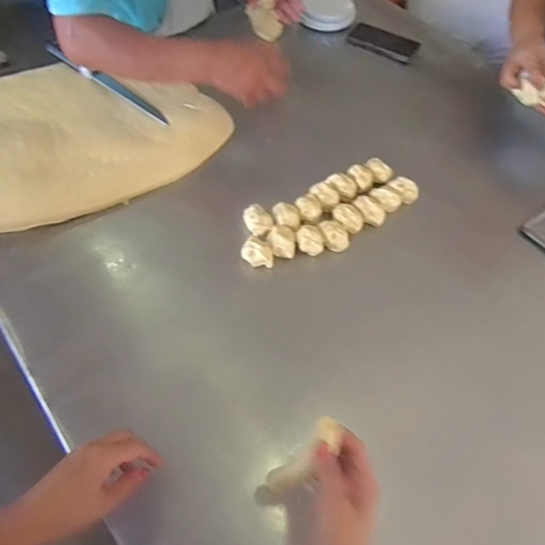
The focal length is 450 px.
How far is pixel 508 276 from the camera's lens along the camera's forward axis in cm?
75.8

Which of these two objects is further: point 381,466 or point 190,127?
point 190,127

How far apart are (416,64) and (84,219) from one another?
2.755 feet

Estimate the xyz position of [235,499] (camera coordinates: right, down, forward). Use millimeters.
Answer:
(-46, 281, 554)

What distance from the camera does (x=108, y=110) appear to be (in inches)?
33.12

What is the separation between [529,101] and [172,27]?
772 millimetres

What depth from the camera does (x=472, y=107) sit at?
101.4cm

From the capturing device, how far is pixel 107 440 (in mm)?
476

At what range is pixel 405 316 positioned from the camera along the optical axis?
733 millimetres

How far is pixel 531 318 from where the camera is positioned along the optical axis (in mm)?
719

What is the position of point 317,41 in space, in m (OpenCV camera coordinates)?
(0.109, -0.556, 1.079)

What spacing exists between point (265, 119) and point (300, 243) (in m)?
0.336

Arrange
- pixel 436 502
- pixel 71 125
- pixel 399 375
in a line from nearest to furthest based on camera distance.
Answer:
pixel 436 502
pixel 399 375
pixel 71 125

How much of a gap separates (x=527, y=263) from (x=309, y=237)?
384 millimetres

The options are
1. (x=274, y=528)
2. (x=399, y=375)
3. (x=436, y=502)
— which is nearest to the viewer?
(x=274, y=528)

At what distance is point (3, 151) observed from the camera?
753mm

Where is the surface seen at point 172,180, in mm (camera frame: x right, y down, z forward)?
(-184, -170, 826)

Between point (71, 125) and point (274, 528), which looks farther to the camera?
point (71, 125)

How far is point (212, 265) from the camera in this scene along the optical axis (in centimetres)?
74.1

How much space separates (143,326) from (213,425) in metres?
0.178

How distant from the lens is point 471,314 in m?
0.726

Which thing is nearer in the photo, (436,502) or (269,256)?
(436,502)

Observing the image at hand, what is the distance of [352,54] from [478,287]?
0.652m
